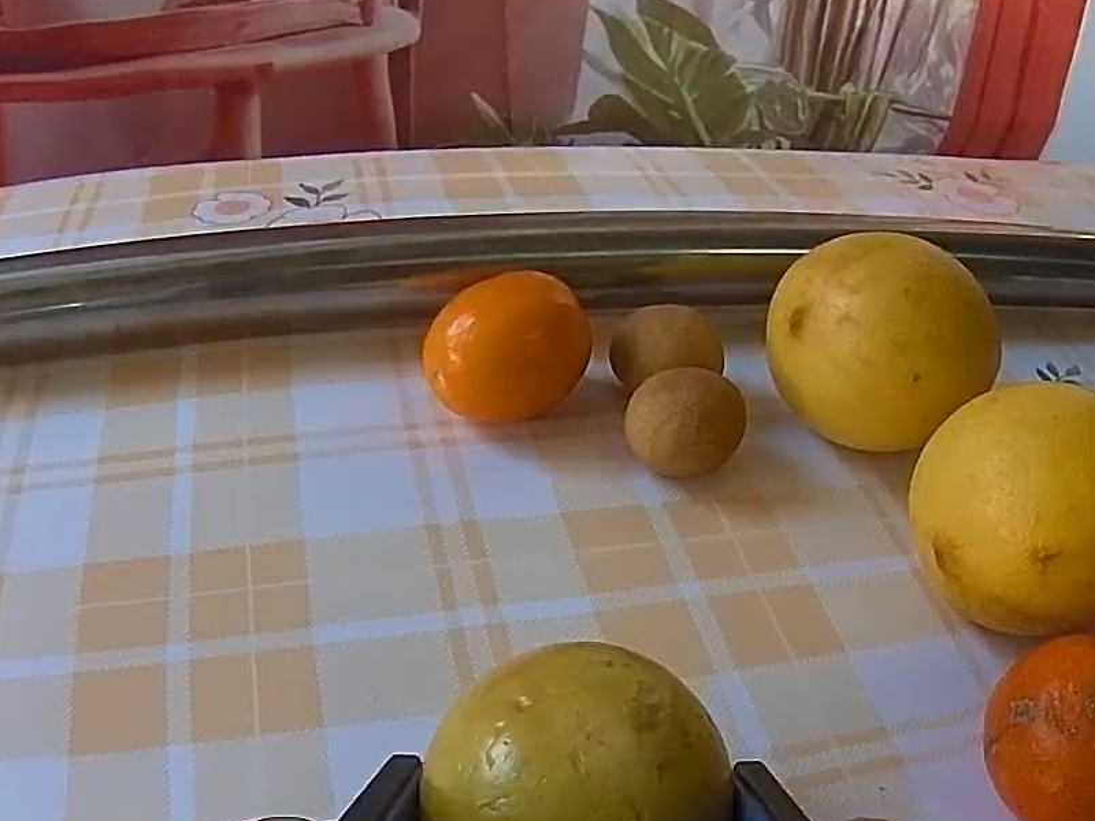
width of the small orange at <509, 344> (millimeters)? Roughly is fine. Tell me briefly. Roughly 41 mm.
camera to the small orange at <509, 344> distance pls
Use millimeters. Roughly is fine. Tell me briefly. Roughly 231 mm.
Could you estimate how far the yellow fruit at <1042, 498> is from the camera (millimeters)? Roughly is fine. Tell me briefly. Depth: 185 mm.
